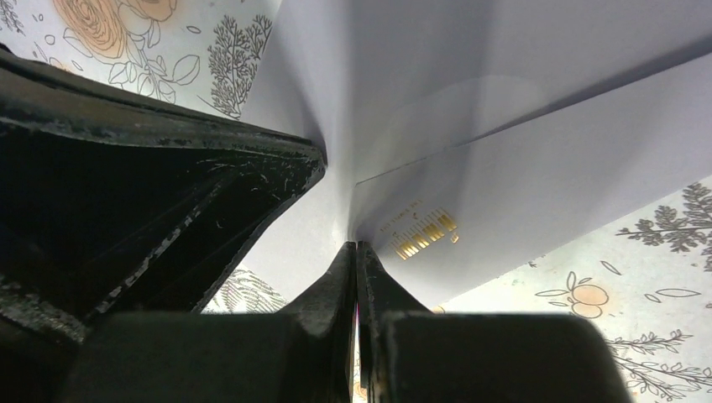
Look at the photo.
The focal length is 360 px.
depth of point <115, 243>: 9 cm
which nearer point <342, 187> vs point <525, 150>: point <525, 150>
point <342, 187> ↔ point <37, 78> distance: 9 cm
